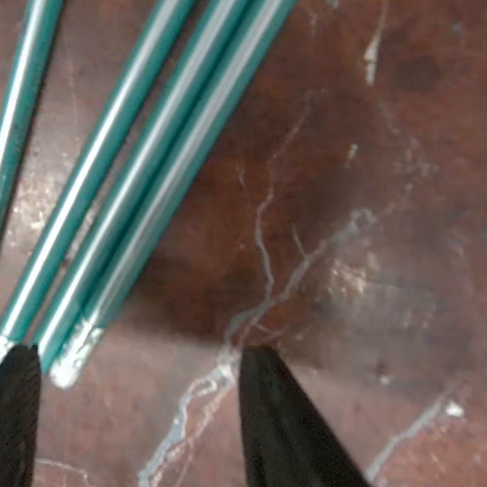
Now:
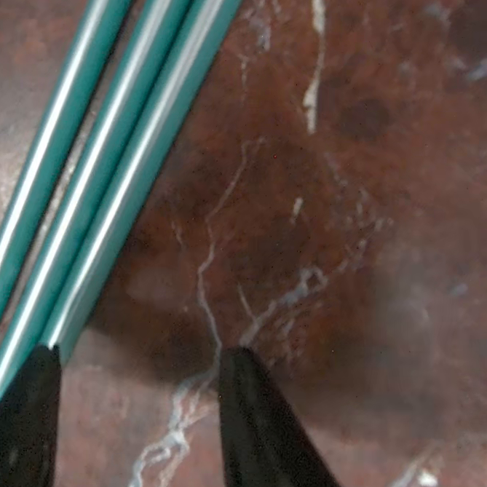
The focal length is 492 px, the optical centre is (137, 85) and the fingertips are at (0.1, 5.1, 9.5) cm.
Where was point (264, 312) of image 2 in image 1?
[315, 250]
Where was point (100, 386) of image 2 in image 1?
[153, 323]
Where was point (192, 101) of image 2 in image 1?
[264, 53]
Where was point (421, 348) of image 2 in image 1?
[455, 284]
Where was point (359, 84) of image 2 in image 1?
[416, 42]
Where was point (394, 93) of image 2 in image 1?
[445, 51]
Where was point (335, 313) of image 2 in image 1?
[380, 250]
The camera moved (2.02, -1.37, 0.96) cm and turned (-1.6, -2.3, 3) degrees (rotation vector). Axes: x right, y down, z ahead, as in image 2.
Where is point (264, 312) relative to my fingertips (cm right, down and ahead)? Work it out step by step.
Match in image 1: (315, 250)
Lens distortion: small
Corrected for the turn = (315, 250) rotated by (1.6, 2.3, -3) degrees = (344, 227)
Parallax in y = 227 − 312 = -85 px
Pixels from centre = 227 − 85 = 142 px
Depth = (focal length × move down − pixels from centre × move ahead) / parallax = (492 × (-1.37) − 142 × 0.96) / (-85) = (-674.04 − 136.32) / (-85) = -810.36 / (-85) = 9.5 cm
Right of the camera ≈ 2.5 cm
Down from the camera ≈ 4.1 cm
Offset = (right, down, depth) − fingertips = (2.5, 4.1, 9.5) − (0.1, 5.1, 9.5) = (2.4, -1.0, 0.0) cm
Would the fingertips close on that exact spot? maybe
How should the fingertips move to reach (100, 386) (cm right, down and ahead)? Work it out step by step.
Match in image 1: (153, 323)
Lens distortion: small
Corrected for the turn = (153, 323) rotated by (1.6, 2.3, -3) degrees = (184, 305)
Parallax in x = 184 − 100 = 84 px
Pixels from centre = 184 − 137 = 47 px
Depth = (focal length × move right − pixels from centre × move ahead) / parallax = (492 × 2.02 − 47 × 0.96) / 84 = (993.84 − 45.12) / 84 = 948.72 / 84 = 11.3 cm
Right of the camera ≈ -0.8 cm
Down from the camera ≈ 6.4 cm
Offset = (right, down, depth) − fingertips = (-0.8, 6.4, 11.3) − (0.1, 5.1, 9.5) = (-0.9, 1.3, 1.8) cm
Would the fingertips close on that exact spot? no
